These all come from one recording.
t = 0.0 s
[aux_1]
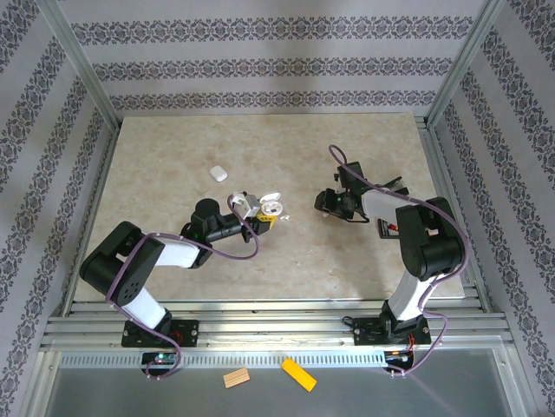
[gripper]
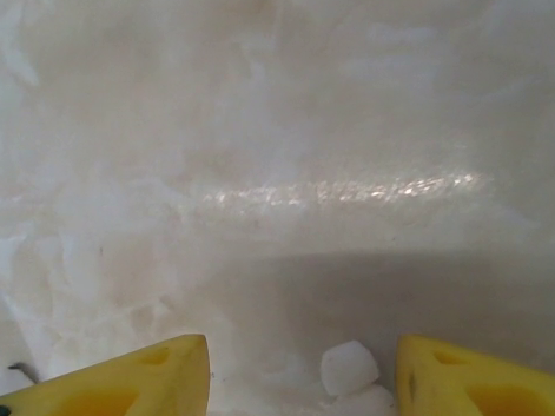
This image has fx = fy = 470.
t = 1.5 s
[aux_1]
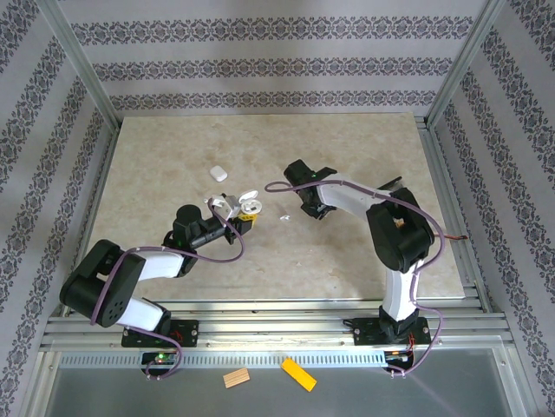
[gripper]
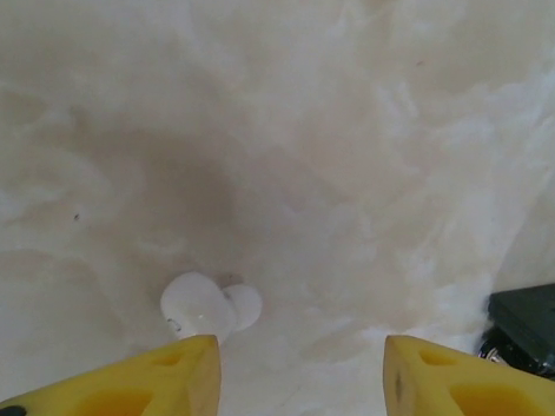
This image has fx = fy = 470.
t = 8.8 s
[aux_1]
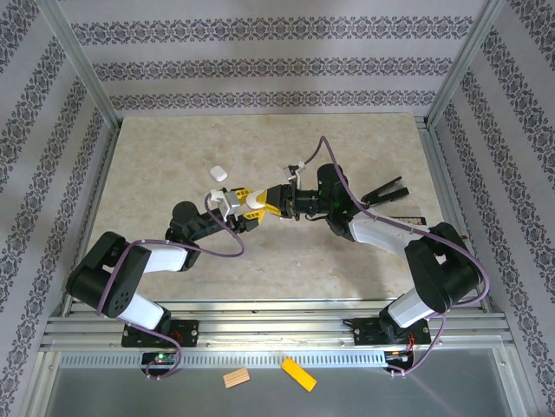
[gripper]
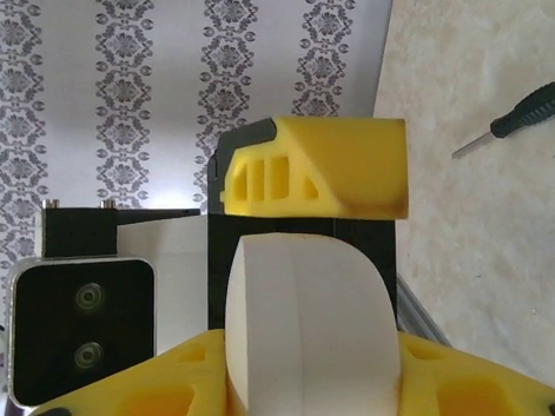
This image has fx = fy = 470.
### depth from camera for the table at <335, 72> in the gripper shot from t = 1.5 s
12.2cm from the camera.

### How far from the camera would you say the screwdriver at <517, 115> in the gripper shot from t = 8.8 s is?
Its depth is about 31.3cm.

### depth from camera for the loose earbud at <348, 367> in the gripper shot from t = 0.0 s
Roughly 10.4cm.

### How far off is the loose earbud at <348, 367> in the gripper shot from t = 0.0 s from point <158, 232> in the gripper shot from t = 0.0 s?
About 6.1cm, straight-line.

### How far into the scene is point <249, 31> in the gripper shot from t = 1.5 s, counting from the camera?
Its depth is about 10.7cm.

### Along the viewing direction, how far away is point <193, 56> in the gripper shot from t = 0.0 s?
That's 11.4cm.

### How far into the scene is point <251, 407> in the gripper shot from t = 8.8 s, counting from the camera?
Maybe 6.5cm.

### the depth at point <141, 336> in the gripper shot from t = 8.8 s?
It's roughly 15.3cm from the lens.

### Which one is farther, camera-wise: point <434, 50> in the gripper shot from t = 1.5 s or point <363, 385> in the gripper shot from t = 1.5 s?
That's point <363, 385> in the gripper shot from t = 1.5 s.

